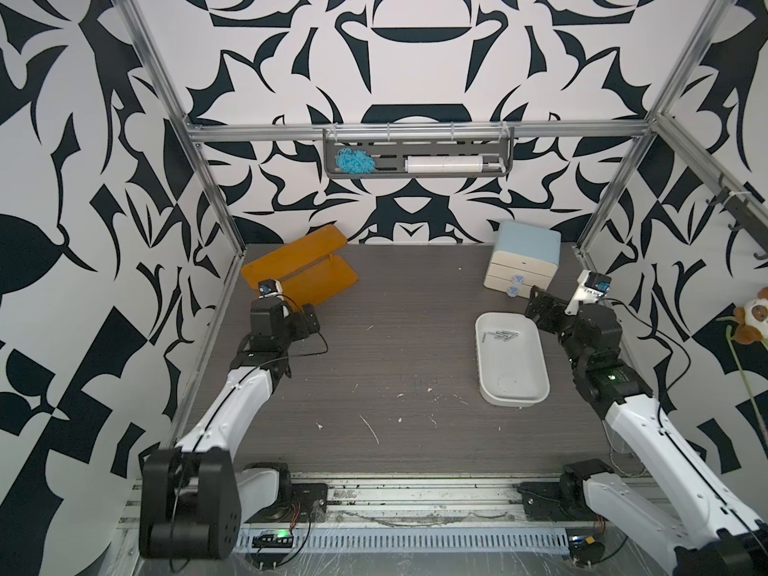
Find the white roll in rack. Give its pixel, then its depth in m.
(413, 164), 0.917 m
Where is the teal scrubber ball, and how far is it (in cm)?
(349, 159), 92.1 cm
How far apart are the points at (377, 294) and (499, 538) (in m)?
0.654
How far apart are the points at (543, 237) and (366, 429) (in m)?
0.705
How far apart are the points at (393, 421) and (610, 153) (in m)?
0.924
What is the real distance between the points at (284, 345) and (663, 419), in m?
0.620
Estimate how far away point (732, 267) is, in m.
0.733
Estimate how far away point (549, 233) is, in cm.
103.8
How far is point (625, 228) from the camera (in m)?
1.044
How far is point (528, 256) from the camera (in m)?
0.986
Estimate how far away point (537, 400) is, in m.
0.825
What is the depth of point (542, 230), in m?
1.055
